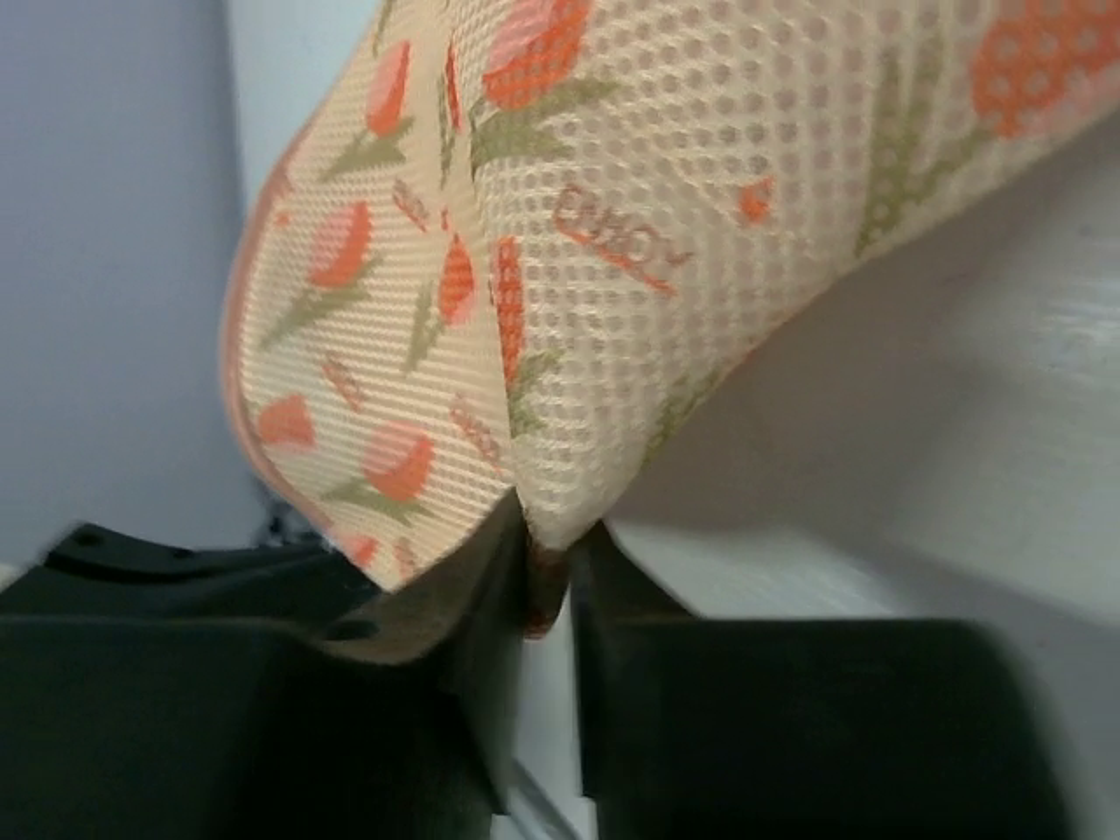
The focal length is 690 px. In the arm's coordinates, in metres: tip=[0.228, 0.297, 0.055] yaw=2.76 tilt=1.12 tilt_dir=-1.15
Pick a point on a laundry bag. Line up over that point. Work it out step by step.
Laundry bag: at (700, 210)
Spot straight below the gripper: (704, 469)
Error right in the picture ≈ 0.045 m
Error up in the picture ≈ 0.058 m
Picture right, in the arm's axes = (cos(yaw), sin(yaw)) = (cos(2.76), sin(2.76)) = (-0.928, 0.372)
Picture up, in the arm's axes = (-sin(yaw), cos(yaw)) = (-0.372, -0.928)
Move = error right · picture right + error up · picture up = 0.045 · (-0.928, 0.372) + 0.058 · (-0.372, -0.928) = (-0.063, -0.037) m
Target = tip + move = (0.228, 0.297) + (-0.063, -0.037) = (0.165, 0.260) m
Distance to move = √((-0.063)² + (-0.037)²) = 0.073 m
Already lined up (within 0.02 m)? 0.073 ≥ 0.02, so no
